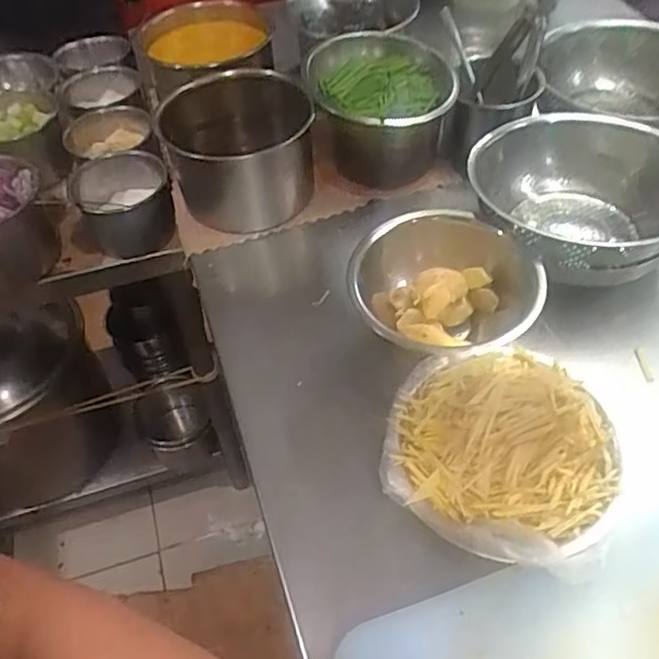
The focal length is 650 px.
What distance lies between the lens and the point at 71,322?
1.19 metres

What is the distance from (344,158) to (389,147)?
0.05 meters

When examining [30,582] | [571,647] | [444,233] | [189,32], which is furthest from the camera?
[189,32]

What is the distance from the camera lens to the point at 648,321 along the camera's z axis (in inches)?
24.69

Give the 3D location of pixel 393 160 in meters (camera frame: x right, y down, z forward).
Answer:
(0.073, -0.195, 0.743)

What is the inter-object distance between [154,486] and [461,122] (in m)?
1.06

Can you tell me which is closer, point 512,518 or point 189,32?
point 512,518

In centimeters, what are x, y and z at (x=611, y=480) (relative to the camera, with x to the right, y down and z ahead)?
(19.5, 10.4, 44.7)

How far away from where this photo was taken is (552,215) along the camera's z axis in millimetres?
722

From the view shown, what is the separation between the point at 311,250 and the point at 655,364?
1.241 ft

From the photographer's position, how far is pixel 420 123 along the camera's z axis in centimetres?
69.7

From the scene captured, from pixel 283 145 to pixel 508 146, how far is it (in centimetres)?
24.5

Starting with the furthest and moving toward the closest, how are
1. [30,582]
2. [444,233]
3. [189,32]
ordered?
[189,32] → [444,233] → [30,582]

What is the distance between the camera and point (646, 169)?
654 mm

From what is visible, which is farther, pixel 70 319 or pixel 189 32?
pixel 70 319

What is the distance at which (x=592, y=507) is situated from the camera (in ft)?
1.43

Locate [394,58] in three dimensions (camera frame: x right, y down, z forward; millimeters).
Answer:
(76, -318, 757)

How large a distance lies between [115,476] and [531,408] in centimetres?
106.9

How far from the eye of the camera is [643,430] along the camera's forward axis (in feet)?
1.70

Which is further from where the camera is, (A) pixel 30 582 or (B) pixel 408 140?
(B) pixel 408 140

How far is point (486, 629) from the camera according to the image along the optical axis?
0.43 m

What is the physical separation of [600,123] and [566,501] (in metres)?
0.41

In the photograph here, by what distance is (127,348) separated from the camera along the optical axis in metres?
1.30
